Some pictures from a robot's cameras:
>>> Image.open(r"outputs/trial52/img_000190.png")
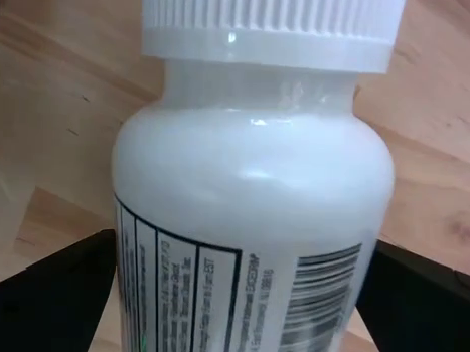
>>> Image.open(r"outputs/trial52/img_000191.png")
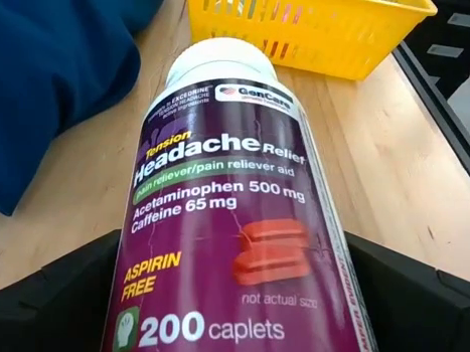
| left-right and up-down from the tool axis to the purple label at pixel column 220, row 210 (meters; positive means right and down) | [-0.006, -0.027] |
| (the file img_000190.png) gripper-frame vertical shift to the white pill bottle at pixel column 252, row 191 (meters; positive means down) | -0.035 |
